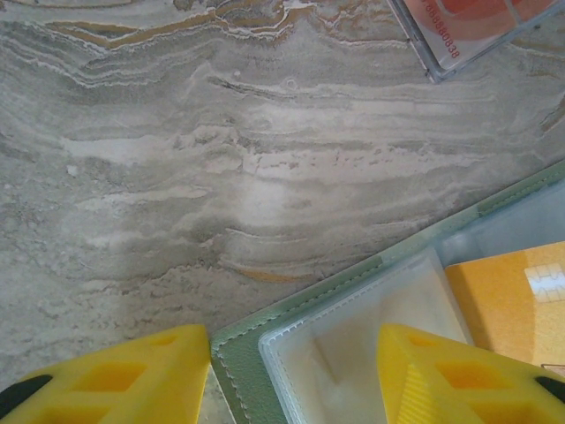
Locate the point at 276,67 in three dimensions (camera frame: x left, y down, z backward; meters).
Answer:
(0.003, -0.045, -0.108)

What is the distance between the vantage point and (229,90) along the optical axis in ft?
0.339

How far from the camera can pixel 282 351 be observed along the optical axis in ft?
0.308

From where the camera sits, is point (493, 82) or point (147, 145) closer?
point (147, 145)

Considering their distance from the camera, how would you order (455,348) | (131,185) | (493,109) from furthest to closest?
(493,109) → (131,185) → (455,348)

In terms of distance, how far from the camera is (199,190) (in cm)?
9.8

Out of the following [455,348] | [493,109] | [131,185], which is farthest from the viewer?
[493,109]

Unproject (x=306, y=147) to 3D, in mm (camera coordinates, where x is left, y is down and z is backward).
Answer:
(-6, -20, -109)

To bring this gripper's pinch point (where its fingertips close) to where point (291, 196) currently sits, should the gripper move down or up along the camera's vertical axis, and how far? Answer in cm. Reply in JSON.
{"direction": "up", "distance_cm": 4.0}

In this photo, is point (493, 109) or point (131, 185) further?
point (493, 109)

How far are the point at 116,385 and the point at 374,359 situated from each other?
0.218ft

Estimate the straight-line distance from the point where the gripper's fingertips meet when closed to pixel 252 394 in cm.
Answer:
1.9

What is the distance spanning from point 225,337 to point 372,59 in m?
0.101

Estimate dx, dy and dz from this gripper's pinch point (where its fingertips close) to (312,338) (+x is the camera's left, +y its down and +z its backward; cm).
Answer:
(-0.6, 0.0, -0.3)

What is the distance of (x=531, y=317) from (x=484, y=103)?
0.078 meters

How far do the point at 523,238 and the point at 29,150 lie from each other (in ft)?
0.514

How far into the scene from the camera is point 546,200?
12.7cm

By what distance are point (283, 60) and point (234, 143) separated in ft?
0.105

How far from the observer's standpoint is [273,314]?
10.0 centimetres

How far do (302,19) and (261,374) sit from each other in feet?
0.360

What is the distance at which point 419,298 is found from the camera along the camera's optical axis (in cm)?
10.4

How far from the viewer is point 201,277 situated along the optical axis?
9.6 cm

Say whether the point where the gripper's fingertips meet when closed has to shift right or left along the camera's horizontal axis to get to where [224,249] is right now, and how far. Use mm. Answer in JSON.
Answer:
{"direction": "left", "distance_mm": 19}

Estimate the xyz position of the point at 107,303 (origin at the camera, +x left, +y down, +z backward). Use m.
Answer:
(0.047, 0.024, -0.089)

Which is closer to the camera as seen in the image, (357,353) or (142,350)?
(142,350)

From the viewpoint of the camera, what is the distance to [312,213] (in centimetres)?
10.7

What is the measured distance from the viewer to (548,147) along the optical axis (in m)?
0.138
